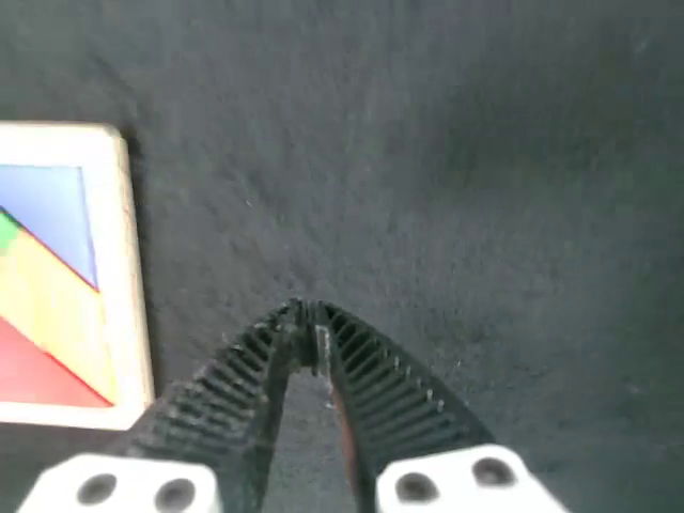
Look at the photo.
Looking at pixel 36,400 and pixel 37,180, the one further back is pixel 36,400.
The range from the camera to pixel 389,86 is 6.4in.
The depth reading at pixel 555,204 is 6.7in.
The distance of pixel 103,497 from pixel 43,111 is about 5.8in.
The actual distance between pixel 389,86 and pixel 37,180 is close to 5.1in.
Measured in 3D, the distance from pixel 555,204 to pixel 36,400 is 8.8in.
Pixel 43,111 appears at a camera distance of 6.8in.
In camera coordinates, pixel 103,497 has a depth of 2.9in.
